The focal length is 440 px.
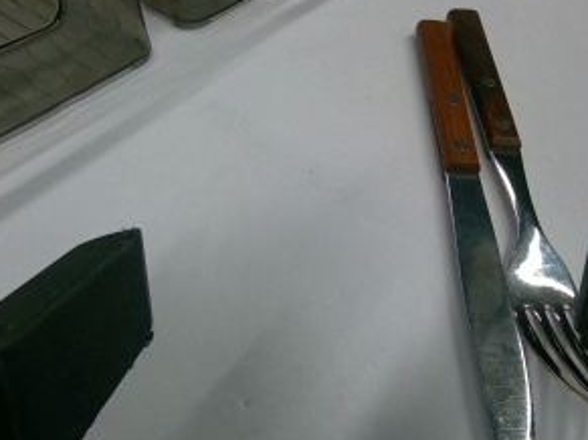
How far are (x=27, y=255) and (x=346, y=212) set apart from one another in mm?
105

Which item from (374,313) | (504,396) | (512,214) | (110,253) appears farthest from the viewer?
(512,214)

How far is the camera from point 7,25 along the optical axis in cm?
20.7

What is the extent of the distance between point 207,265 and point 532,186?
126mm

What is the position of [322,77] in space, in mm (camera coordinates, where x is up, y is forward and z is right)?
(66, 201, 13)

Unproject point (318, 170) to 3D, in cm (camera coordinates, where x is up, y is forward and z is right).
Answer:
(1.9, 16.8, 1.0)

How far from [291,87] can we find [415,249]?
9.4 centimetres

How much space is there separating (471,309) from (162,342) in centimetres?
9.1

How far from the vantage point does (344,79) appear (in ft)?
0.66

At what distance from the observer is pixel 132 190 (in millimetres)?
161

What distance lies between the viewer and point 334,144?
0.578ft

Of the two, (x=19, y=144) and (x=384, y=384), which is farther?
(x=19, y=144)

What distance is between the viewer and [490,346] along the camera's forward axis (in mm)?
122

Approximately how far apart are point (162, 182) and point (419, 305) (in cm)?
10.0

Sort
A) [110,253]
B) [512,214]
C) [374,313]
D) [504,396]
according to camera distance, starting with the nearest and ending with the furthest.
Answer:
[110,253]
[504,396]
[374,313]
[512,214]

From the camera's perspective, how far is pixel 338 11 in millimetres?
234

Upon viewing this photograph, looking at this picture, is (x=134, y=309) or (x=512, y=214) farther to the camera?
(x=512, y=214)

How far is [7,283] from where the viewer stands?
0.14 metres

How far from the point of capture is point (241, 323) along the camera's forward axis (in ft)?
0.43

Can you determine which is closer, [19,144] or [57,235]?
[57,235]

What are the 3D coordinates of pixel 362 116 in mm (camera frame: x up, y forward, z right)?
(45, 187, 30)

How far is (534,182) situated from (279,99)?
110 mm

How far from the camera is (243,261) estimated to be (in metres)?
0.14
